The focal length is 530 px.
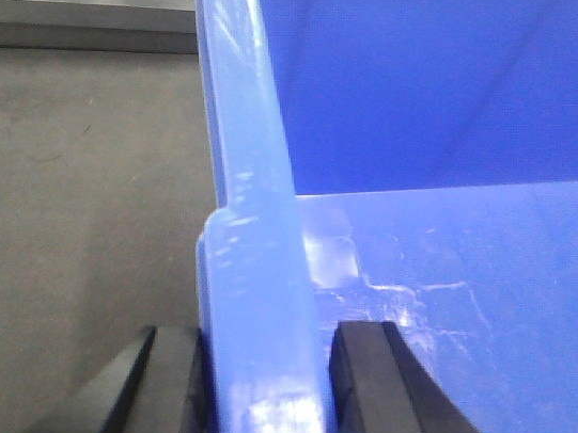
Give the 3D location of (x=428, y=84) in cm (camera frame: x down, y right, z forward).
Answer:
(-6.6, 7.0, 26.8)

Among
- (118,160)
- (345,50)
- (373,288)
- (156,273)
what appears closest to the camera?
(345,50)

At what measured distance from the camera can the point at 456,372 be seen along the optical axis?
0.287 metres

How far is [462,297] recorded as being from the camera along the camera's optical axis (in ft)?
1.021

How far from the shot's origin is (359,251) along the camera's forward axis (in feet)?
1.077

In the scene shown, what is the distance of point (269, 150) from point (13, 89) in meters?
0.787

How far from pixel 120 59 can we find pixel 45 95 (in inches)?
5.66

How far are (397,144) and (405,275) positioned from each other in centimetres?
7.7

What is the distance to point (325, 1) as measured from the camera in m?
0.230

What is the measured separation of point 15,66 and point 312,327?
859 millimetres

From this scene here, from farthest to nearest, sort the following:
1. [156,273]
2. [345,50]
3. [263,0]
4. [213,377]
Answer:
[156,273]
[345,50]
[263,0]
[213,377]

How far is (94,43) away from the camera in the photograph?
846 mm

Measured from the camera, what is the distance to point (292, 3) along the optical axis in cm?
22.1

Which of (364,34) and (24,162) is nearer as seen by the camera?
(364,34)

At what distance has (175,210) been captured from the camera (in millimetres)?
655

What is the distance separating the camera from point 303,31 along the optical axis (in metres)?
0.233

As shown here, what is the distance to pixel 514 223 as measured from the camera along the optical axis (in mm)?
340

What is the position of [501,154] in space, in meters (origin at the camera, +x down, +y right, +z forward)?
(-0.038, 0.127, 0.326)

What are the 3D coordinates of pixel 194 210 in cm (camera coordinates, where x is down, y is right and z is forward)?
(-0.7, -11.8, 65.8)

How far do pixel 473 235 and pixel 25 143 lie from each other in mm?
601

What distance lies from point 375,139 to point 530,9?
95 millimetres

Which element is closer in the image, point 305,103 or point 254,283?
point 254,283
